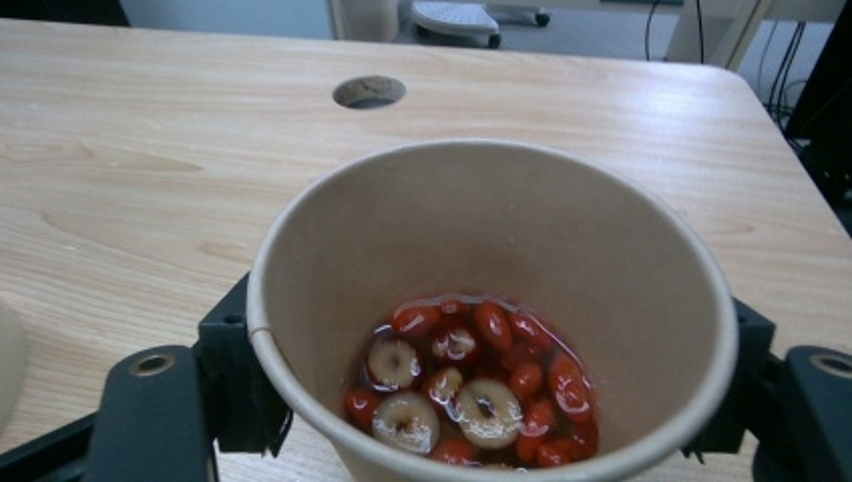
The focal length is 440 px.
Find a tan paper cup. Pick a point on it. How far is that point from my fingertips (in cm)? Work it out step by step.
Where the fingertips would meet: pixel (459, 266), depth: about 11.2 cm
Tan paper cup: pixel (469, 215), depth: about 11.9 cm
Ahead = object depth - fingertip depth = 11.9 - 11.2 = 0.7 cm
Right of the fingertips: about 0.3 cm
Down from the fingertips: about -1.3 cm
Total distance = sqrt(ahead^2 + right^2 + down^2) = sqrt(0.7^2 + 0.3^2 + (-1.3)^2) = 1.5 cm
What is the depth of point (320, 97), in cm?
29.5
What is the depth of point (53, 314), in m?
0.172
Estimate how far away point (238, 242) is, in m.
0.198
